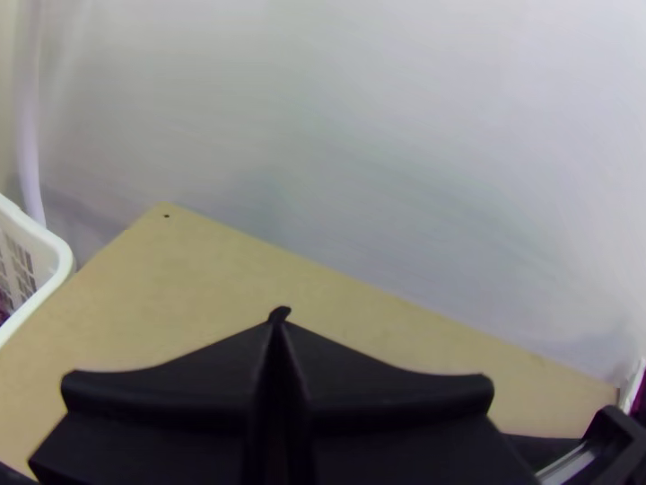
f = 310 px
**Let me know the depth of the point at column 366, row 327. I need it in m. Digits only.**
0.315

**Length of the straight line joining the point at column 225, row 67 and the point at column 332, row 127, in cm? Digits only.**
14.9

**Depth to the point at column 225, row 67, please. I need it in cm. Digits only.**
31.6

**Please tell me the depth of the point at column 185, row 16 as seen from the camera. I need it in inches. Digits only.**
10.9

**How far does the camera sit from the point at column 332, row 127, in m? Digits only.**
0.351

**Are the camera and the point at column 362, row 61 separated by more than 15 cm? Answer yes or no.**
yes

